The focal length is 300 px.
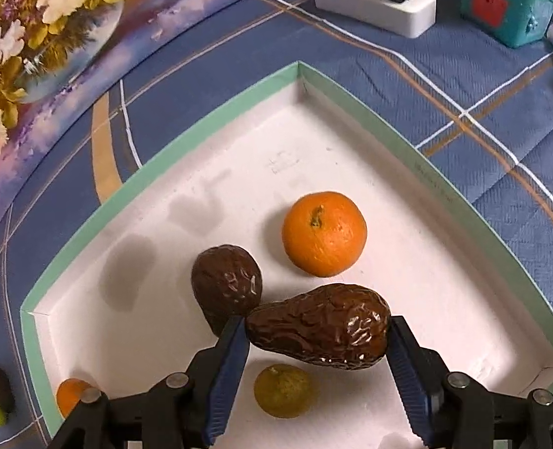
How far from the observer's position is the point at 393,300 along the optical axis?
13.5 centimetres

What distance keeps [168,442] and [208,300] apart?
8.6 cm

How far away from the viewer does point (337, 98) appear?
165 millimetres

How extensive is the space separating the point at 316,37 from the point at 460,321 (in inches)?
9.63

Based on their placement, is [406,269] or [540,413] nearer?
[540,413]

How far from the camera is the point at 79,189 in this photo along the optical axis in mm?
241

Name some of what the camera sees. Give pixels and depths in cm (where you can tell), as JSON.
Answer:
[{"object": "tray", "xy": [439, 182], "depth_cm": 12.5}, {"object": "small yellowish fruit", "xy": [285, 391], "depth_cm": 11.4}, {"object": "power strip", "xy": [375, 5], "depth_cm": 20.1}, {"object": "teal box", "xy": [508, 0]}, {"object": "dark brown avocado", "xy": [321, 333], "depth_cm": 10.0}]

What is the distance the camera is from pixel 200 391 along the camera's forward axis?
0.071 meters

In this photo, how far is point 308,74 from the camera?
176 mm

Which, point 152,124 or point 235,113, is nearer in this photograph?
point 235,113

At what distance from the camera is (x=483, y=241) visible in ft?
0.371

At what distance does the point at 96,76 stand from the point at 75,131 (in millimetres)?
71

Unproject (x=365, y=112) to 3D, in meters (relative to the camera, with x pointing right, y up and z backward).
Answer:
(0.046, 0.061, -0.150)

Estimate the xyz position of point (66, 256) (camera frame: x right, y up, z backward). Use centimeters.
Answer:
(-15.9, -2.0, -18.7)

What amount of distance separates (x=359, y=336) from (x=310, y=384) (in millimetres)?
40

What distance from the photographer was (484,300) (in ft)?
0.394

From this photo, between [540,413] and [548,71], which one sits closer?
[540,413]

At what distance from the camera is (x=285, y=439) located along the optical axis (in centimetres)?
12.4
